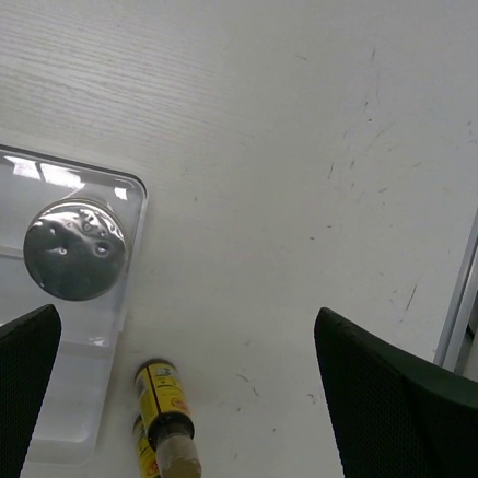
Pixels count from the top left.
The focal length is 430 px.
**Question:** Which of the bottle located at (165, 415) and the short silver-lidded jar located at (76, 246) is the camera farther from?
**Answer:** The bottle

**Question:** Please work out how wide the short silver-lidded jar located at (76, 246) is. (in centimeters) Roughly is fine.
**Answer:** 6 cm

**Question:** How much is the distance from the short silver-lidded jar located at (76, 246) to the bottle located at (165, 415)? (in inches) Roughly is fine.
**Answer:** 6 in

